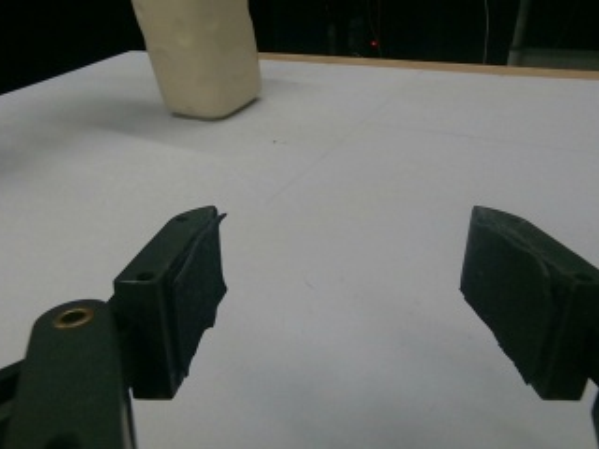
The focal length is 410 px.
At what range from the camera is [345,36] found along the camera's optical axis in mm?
1758

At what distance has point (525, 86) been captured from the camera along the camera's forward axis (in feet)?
1.187

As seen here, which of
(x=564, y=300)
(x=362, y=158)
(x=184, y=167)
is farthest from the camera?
(x=184, y=167)

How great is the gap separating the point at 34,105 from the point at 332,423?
0.519 meters

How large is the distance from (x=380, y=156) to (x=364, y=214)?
71 millimetres

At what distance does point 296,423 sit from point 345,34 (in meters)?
1.856

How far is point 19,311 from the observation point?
0.674 feet

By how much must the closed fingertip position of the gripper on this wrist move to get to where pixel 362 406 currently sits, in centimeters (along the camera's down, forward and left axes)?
(5.9, 3.3, -1.1)

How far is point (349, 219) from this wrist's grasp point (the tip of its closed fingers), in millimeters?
123

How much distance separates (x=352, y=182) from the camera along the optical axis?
10.44 inches

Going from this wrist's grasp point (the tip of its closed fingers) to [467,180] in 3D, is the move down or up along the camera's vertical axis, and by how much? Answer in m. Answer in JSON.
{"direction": "up", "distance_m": 0.034}

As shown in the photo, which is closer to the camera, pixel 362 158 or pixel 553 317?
pixel 553 317

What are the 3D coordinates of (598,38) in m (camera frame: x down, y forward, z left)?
(-0.585, 1.242, -0.938)

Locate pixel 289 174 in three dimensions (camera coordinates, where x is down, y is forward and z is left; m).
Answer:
(-0.034, 0.282, 0.007)

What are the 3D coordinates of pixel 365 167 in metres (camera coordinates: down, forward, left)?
(-0.039, 0.278, -0.046)

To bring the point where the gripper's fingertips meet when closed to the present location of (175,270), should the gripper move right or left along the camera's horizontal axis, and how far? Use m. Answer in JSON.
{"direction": "left", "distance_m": 0.034}

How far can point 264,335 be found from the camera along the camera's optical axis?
6.88 inches

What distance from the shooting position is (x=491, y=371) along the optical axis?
0.490 feet

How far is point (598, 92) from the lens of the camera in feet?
1.087

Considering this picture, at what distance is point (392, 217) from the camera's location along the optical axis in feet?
0.754

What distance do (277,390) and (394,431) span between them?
44 mm

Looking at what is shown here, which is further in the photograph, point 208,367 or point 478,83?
point 478,83

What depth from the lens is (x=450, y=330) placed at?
6.52 inches

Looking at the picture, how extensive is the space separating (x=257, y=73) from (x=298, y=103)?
4.9 centimetres

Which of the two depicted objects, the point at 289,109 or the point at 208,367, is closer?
the point at 208,367

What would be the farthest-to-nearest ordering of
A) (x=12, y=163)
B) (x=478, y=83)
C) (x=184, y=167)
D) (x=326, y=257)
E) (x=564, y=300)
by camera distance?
(x=478, y=83), (x=12, y=163), (x=184, y=167), (x=326, y=257), (x=564, y=300)

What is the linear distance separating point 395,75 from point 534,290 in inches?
15.54
